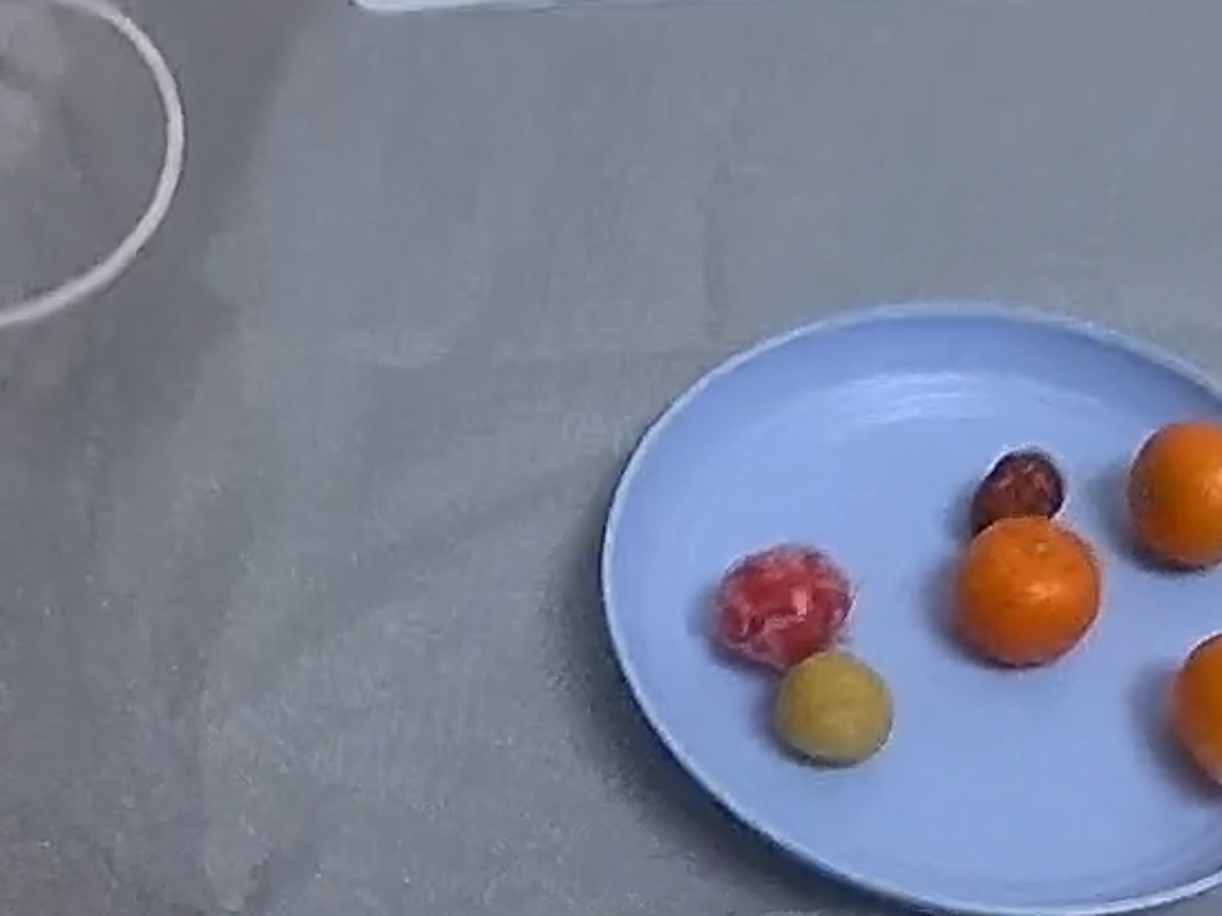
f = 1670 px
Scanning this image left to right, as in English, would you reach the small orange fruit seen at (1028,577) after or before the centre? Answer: after
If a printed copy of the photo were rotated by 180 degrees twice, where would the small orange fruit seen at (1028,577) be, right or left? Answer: right
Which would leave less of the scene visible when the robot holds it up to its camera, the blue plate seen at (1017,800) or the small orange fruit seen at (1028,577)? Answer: the blue plate
